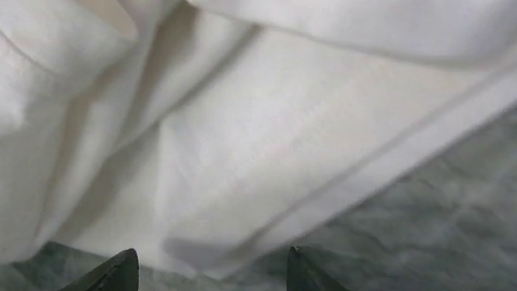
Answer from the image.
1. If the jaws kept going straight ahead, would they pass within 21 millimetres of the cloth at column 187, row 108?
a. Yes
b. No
b
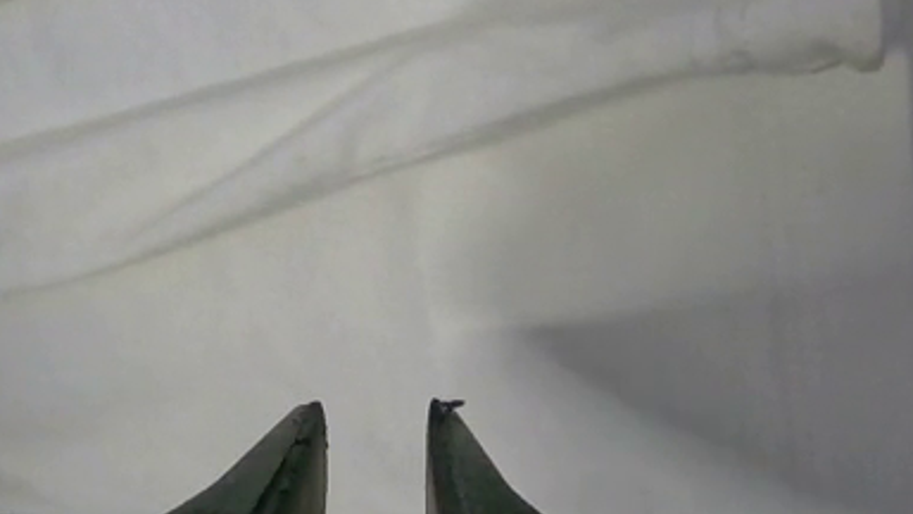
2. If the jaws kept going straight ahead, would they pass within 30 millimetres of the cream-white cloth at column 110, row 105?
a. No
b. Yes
a
